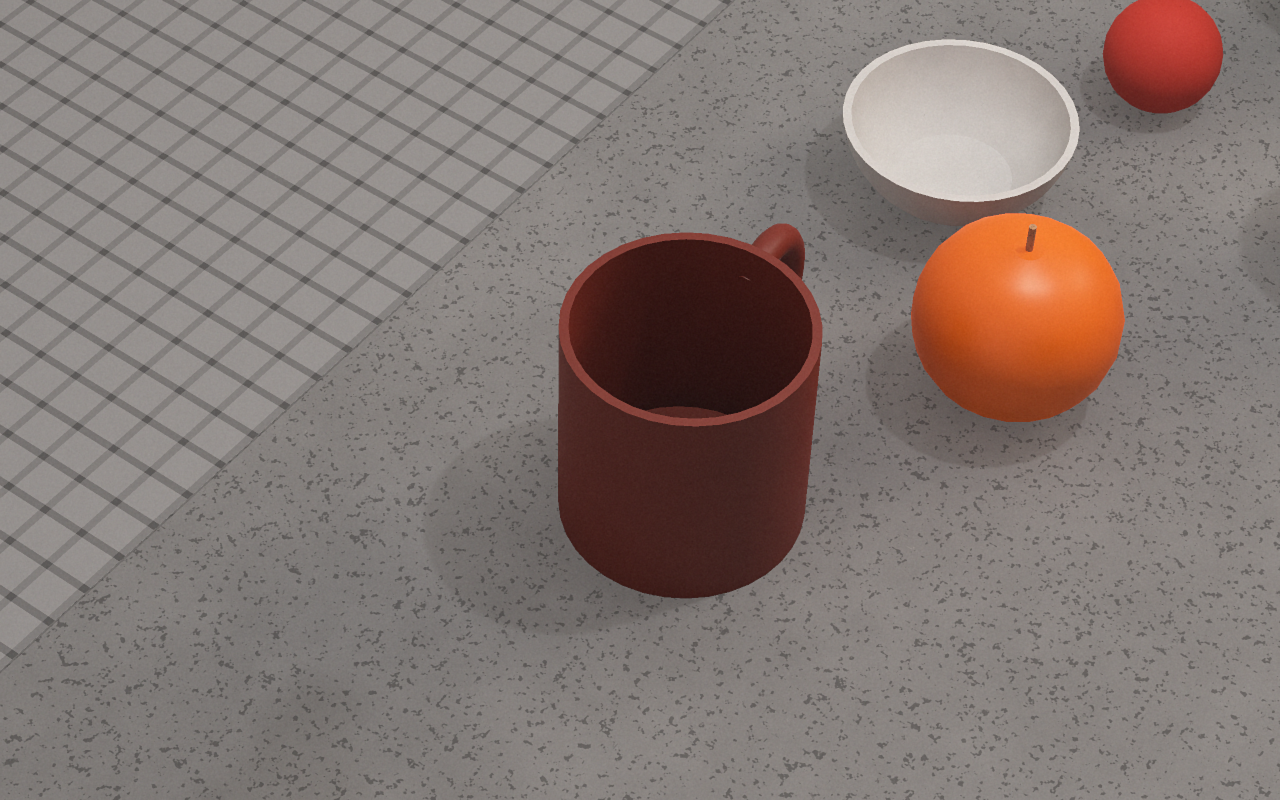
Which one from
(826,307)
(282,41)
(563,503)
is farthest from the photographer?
(282,41)

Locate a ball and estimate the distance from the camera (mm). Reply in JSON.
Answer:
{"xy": [1163, 54], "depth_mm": 1034}

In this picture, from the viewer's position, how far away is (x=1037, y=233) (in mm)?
935

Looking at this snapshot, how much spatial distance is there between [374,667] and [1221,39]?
392 mm

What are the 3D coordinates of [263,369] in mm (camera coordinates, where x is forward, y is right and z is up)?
(1895, -245, 20)

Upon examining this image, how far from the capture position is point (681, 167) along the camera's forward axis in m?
1.042

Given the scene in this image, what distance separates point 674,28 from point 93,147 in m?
0.427

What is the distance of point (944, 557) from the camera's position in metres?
0.927

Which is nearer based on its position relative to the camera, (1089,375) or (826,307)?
(1089,375)

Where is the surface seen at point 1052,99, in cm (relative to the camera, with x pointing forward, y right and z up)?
(103.0, 14.6, 10.6)

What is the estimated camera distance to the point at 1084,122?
106.2cm

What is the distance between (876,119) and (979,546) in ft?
0.604

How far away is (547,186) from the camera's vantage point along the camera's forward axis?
3.391 feet

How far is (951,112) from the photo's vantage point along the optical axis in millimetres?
1051

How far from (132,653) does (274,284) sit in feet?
3.496

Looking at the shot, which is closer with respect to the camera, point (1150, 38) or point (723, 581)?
point (723, 581)

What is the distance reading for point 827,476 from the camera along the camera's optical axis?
948 millimetres

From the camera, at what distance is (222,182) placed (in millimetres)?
2008
